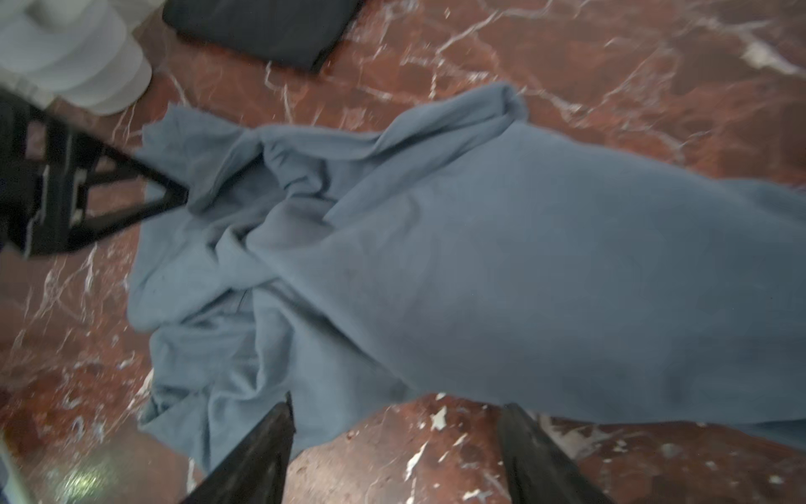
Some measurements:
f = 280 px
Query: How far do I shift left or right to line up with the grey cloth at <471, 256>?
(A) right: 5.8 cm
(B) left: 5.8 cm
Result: (A)
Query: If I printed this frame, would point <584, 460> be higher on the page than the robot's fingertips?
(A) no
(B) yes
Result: (A)
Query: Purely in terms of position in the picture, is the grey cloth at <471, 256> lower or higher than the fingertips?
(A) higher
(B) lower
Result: (A)
